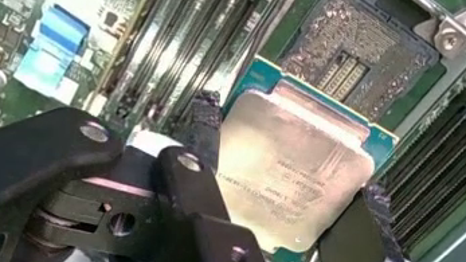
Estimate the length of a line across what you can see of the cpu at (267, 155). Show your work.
Physical span: about 4.2 cm
Opposite edges: (219, 127), (348, 203)
Apparent span = sqrt((348 - 219)^2 + (203 - 127)^2) = 150 px
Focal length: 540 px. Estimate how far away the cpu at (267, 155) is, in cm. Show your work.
Distance from the camera = focal length * physical span / apparent span = 540 * 4.2 / 150 = 15.1 cm
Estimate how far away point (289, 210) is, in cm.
15.2
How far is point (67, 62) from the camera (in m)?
0.21
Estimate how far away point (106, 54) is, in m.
0.21
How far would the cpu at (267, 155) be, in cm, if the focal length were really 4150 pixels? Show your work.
Distance from the camera = focal length * physical span / apparent span = 4150 * 4.2 / 150 = 116.2 cm
